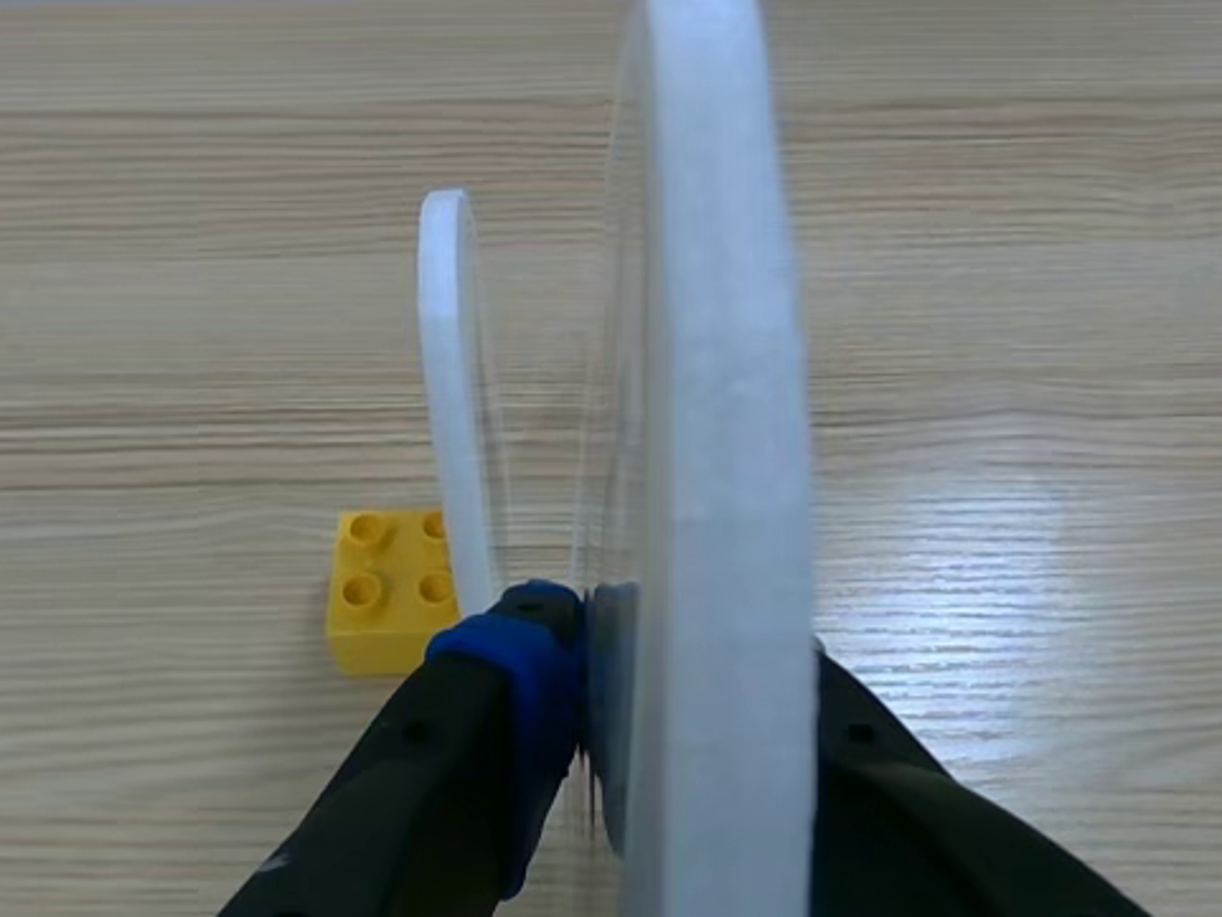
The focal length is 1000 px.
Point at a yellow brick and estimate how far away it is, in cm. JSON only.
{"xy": [384, 590], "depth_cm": 21.6}
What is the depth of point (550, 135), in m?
0.332
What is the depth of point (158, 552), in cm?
24.4
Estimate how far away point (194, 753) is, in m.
0.217
